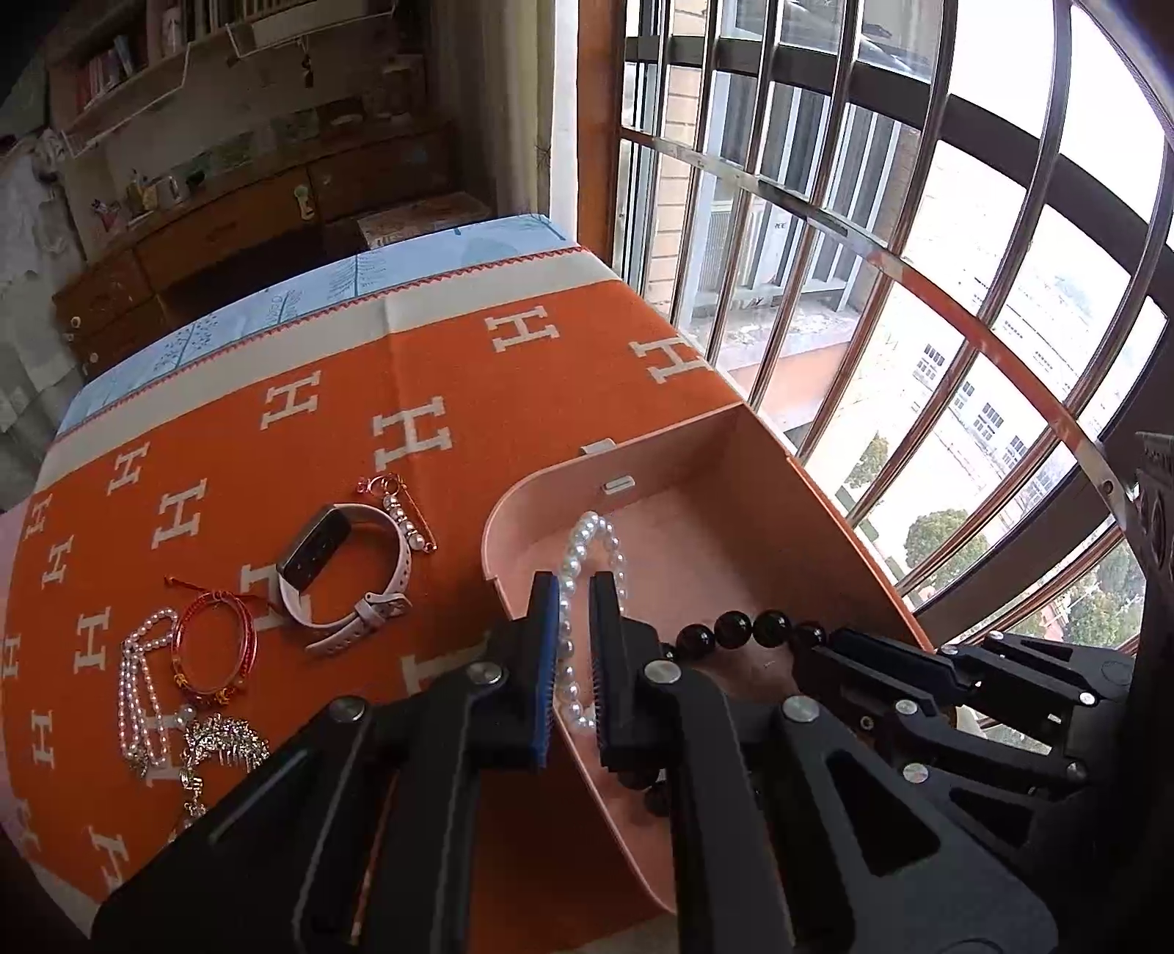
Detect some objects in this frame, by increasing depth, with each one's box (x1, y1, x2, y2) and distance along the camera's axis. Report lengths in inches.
red string bracelet: [164, 576, 262, 707]; 5.5 in
silver jewelry: [357, 473, 437, 554]; 8.4 in

